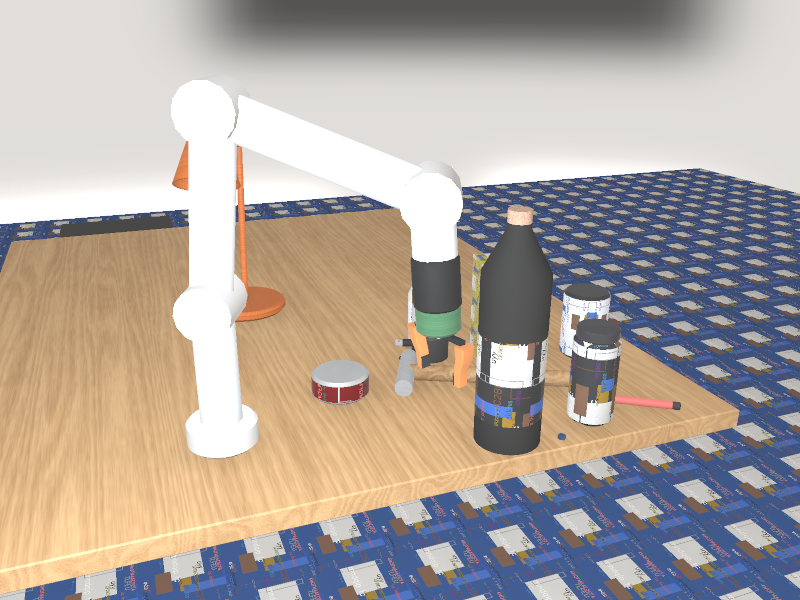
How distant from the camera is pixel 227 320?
88.6 centimetres

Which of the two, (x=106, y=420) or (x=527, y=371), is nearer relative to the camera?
(x=527, y=371)

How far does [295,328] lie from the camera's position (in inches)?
53.04

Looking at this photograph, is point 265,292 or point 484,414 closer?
point 484,414

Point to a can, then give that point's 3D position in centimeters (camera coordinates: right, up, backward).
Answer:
(340, 382), at (-8.5, -11.8, -107.3)

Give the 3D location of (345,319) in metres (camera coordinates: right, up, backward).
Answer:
(-0.101, -0.036, -1.388)

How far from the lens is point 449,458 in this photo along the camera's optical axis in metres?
0.954

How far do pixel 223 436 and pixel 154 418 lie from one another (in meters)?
0.161

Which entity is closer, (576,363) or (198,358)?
(198,358)

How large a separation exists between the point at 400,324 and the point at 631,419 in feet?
1.538

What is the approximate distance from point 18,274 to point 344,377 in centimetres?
92.8

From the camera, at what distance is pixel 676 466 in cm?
230.3

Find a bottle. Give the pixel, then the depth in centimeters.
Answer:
[512,339], 90.5 centimeters

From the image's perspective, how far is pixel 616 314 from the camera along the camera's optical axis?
3473mm

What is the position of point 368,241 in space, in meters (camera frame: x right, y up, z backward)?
(-0.078, 0.145, -1.866)

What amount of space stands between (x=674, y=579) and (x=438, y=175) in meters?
1.457

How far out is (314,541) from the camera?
196.8cm

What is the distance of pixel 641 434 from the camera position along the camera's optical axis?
1021 mm

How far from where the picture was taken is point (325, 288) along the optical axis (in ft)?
5.068
